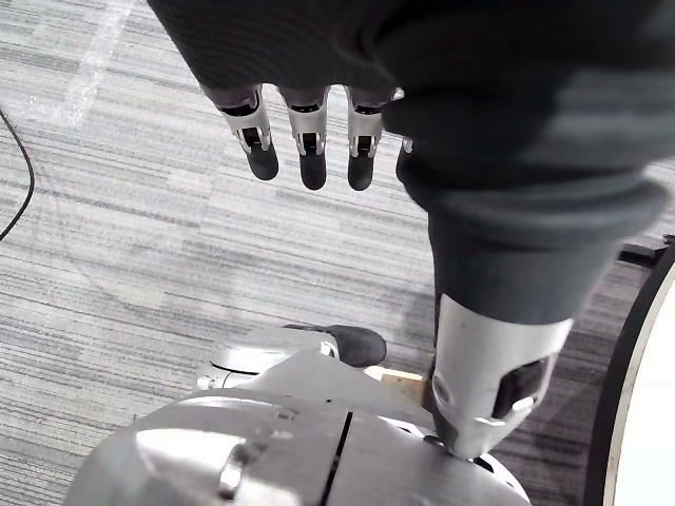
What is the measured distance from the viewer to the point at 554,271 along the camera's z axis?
0.188 ft

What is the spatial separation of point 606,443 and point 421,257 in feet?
1.309

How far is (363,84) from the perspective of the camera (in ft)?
0.307

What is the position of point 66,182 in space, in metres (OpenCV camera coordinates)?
(-0.501, -0.143, 0.569)

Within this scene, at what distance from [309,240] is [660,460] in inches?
19.35

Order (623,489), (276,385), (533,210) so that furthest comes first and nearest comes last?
(623,489), (276,385), (533,210)

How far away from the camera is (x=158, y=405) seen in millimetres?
504

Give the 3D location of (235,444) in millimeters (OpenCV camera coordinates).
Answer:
(-32, 52, 92)

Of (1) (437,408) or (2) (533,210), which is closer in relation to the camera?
(2) (533,210)

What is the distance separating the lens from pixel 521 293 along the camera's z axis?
0.198 feet

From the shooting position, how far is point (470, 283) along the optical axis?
0.210ft

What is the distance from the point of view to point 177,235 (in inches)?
22.14

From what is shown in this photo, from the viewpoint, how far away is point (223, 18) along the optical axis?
2.65 inches

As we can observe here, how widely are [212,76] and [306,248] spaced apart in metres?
0.482

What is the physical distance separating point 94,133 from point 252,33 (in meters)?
0.713

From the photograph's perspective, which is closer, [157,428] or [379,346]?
[157,428]

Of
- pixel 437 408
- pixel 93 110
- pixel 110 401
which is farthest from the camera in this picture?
pixel 93 110

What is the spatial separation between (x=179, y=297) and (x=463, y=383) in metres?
0.559

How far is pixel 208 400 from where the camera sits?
0.361 feet

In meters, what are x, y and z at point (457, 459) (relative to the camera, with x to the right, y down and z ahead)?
(0.036, 0.063, 0.103)

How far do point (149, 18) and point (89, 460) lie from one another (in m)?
0.854

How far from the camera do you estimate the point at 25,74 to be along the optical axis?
60.6cm

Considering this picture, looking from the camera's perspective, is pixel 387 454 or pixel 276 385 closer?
pixel 387 454
